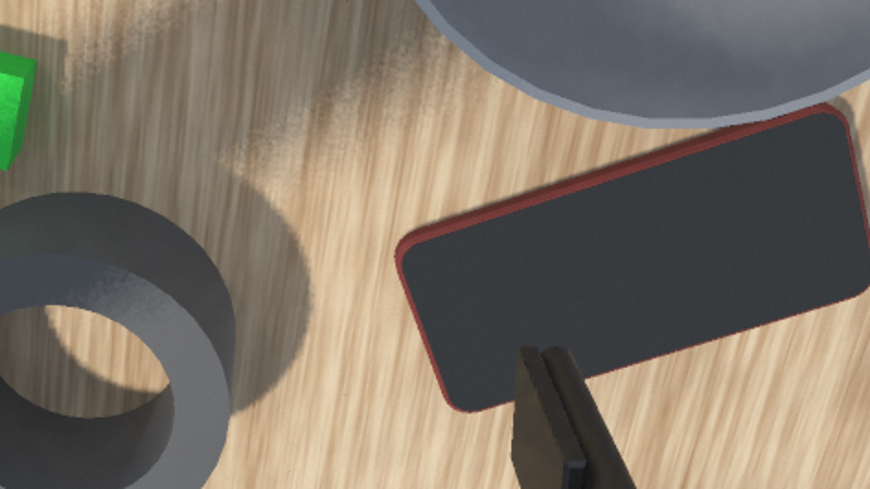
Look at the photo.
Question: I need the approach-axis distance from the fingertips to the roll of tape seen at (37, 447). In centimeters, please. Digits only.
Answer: 22.2

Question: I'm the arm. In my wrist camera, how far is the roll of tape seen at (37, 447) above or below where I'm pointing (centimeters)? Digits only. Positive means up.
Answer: -16.4

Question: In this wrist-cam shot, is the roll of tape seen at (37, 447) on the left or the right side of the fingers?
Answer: left

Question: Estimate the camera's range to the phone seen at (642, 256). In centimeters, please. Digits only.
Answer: 37.7

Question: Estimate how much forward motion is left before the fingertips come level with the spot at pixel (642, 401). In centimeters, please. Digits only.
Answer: 24.5

